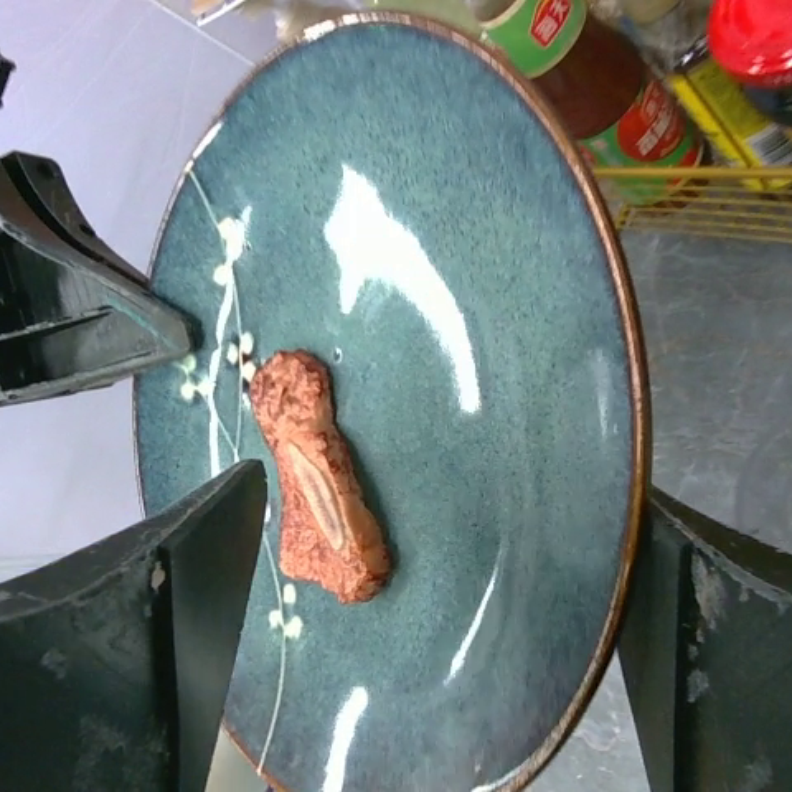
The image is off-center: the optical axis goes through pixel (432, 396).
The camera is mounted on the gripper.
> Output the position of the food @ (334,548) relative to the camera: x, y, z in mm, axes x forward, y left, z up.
175, 27, -41
